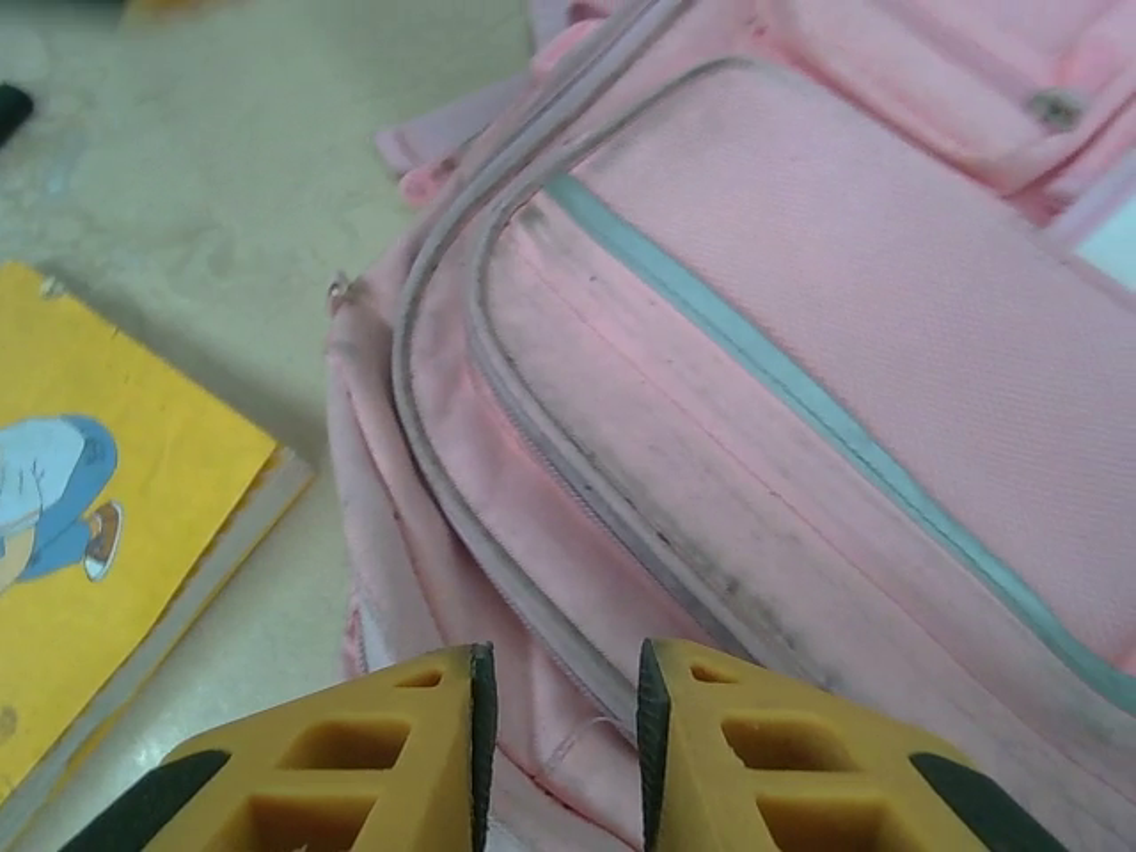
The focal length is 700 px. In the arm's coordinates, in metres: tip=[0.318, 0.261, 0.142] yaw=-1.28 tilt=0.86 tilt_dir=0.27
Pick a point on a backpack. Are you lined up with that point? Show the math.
Backpack: at (774, 320)
Spot straight below the gripper: (572, 698)
Gap right in the picture: about 0.049 m
Gap up in the picture: about 0.083 m
Picture right, in the arm's axes = (cos(yaw), sin(yaw)) = (cos(-1.28), sin(-1.28)) = (0.287, -0.958)
Picture up, in the arm's axes = (-sin(yaw), cos(yaw)) = (0.958, 0.287)
Move = gap right * picture right + gap up * picture up = 0.049 * (0.287, -0.958) + 0.083 * (0.958, 0.287) = (0.094, -0.023) m
Target = tip + move = (0.318, 0.261) + (0.094, -0.023) = (0.412, 0.238) m
Distance to move = sqrt(0.094^2 + (-0.023)^2) = 0.097 m
Lined up (within 0.02 m)? 0.097 >= 0.02, so no
